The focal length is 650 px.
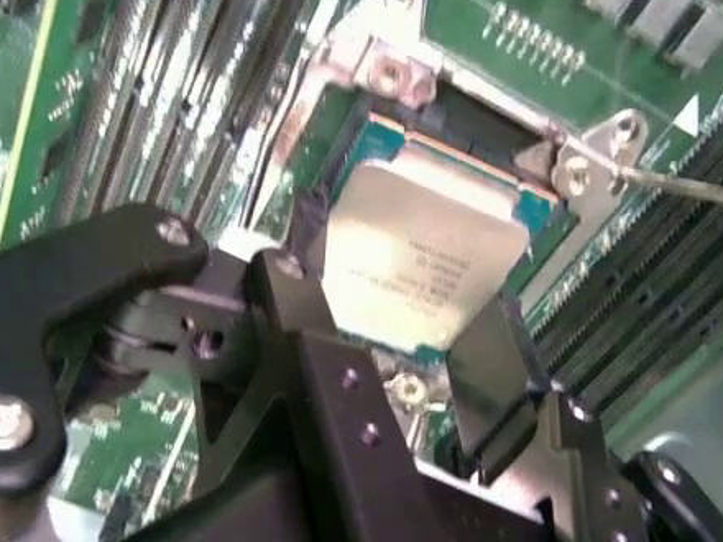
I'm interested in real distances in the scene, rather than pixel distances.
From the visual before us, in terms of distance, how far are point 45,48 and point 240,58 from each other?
1.62 inches

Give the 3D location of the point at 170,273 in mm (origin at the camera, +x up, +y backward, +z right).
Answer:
(0, -99, -29)

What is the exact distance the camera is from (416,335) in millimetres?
158

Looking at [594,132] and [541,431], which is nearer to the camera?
[541,431]

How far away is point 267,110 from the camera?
140mm

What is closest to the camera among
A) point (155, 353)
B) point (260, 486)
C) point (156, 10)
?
point (260, 486)

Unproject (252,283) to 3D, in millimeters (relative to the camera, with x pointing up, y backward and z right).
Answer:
(-2, -110, -18)

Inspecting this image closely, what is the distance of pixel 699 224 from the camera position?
0.150m

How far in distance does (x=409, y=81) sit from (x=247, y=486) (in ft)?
0.299

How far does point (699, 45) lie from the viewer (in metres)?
0.127

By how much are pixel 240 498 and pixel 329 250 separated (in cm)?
8.4

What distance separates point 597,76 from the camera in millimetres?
136

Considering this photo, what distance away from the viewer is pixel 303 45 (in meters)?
0.133

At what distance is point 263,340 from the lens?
0.099 m

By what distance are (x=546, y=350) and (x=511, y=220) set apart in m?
0.048

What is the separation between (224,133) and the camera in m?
0.142

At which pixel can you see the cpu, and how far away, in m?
[426,245], 0.145 m
